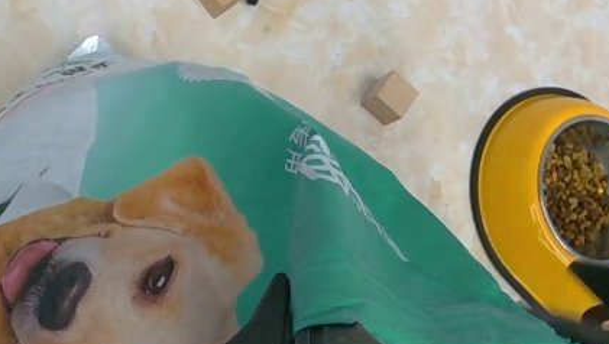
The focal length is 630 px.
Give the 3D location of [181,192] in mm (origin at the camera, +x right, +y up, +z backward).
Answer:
(-37, -6, -186)

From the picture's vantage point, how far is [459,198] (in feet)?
1.870

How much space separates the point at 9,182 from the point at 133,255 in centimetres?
7.0

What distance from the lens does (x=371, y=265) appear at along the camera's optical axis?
0.458 feet

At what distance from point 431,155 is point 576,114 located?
0.141 meters

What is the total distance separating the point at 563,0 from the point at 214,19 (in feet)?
1.226

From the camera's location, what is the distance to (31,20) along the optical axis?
1.496 ft

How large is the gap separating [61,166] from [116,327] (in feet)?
0.212

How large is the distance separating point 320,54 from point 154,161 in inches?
14.21

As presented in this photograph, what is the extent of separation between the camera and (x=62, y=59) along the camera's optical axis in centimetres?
46.0

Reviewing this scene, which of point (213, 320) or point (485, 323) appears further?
point (213, 320)

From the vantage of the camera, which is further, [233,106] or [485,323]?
[233,106]

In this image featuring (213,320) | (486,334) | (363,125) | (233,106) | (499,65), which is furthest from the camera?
(499,65)

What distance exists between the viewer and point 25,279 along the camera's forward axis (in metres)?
0.205

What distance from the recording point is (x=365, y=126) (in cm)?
54.5

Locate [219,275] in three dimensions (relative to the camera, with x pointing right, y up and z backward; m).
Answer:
(-0.023, -0.029, -0.171)

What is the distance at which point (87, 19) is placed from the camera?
0.471m

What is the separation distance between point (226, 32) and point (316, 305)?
423mm

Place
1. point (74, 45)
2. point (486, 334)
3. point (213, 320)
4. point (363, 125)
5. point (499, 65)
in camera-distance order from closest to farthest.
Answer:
point (486, 334) → point (213, 320) → point (74, 45) → point (363, 125) → point (499, 65)

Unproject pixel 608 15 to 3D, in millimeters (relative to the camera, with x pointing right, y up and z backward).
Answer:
(325, 168, -675)

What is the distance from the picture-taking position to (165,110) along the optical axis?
0.203 meters

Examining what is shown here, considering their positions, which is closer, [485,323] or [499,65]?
[485,323]

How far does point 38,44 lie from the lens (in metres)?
0.455
